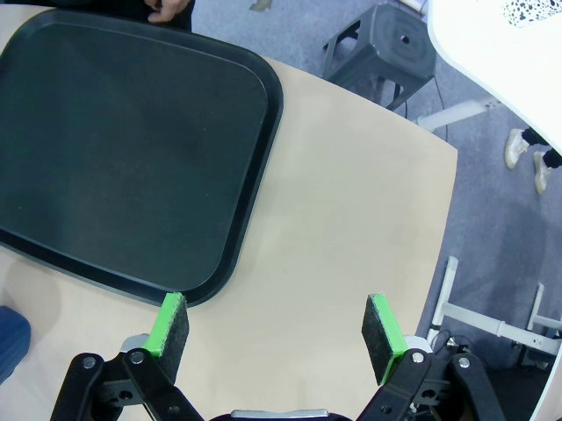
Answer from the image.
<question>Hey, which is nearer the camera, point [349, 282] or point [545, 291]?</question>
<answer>point [349, 282]</answer>
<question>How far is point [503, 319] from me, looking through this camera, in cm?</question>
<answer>150.4 centimetres</answer>
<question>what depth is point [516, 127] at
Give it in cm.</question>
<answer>152.7 centimetres</answer>
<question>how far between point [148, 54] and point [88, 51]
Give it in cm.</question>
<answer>7.3 centimetres</answer>
